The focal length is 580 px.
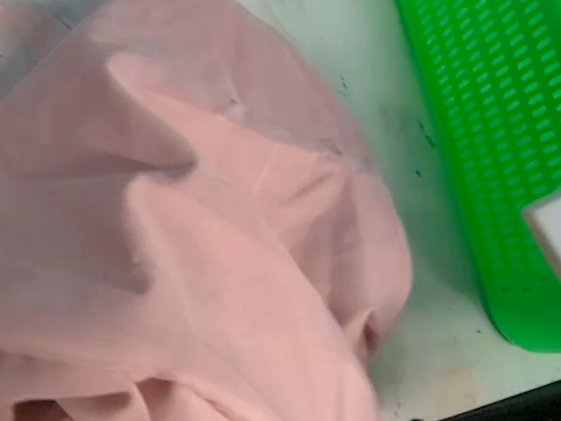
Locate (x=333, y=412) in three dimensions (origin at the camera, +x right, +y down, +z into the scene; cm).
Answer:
(1.8, 6.7, 22.2)

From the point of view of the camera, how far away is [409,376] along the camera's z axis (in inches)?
16.05

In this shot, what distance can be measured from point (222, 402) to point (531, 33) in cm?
33.4

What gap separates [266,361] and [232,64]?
156 millimetres

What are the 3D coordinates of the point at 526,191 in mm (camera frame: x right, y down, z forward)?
(135, -5, 447)

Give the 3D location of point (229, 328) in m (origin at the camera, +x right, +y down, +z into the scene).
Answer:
(-0.016, 0.035, 0.194)

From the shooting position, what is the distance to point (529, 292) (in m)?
0.452

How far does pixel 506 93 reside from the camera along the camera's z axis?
45.8cm

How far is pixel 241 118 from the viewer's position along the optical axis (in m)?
0.265

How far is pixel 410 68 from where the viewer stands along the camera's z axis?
1.704ft

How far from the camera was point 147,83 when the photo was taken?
233 mm

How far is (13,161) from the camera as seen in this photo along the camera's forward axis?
0.213m

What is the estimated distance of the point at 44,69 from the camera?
0.785 feet

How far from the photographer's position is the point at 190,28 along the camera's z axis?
0.303 m
